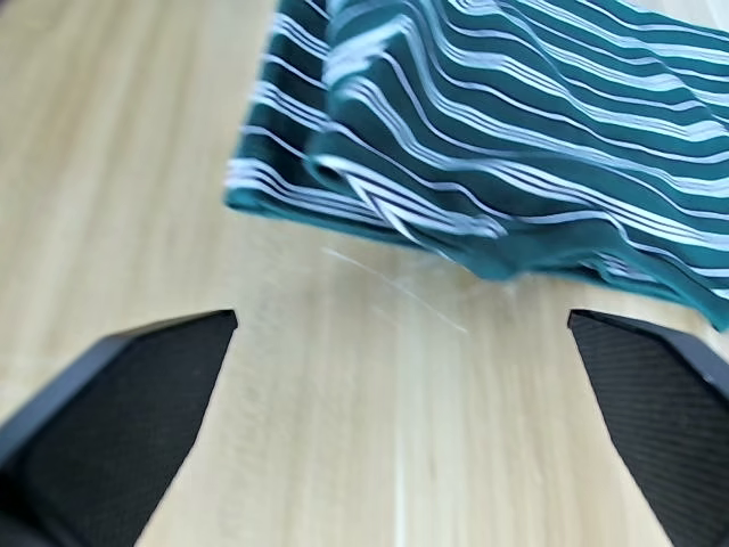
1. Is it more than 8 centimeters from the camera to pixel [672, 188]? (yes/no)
Yes
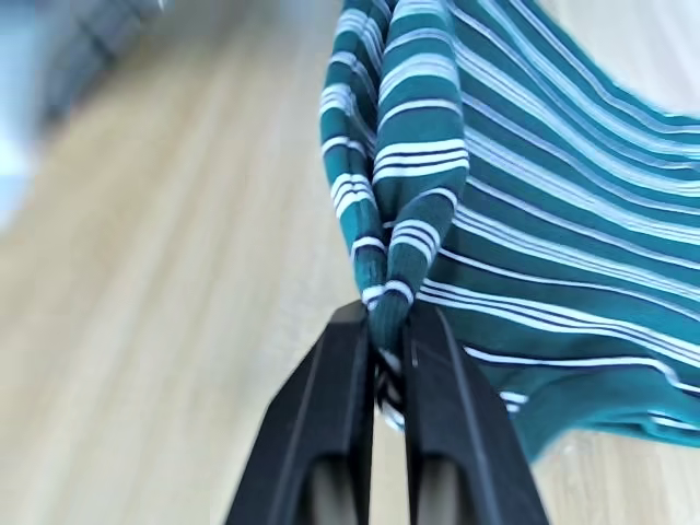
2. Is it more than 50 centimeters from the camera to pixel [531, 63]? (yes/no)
No
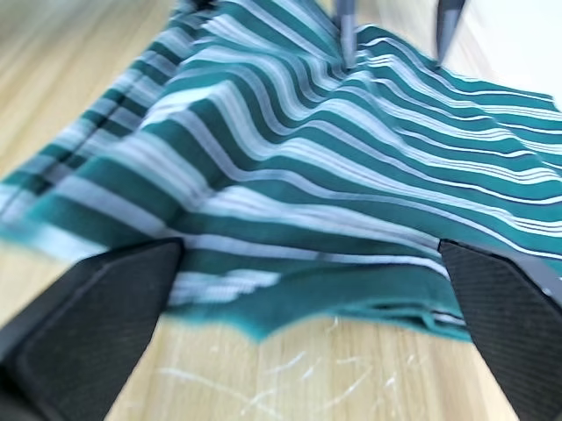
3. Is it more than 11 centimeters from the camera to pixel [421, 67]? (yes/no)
Yes
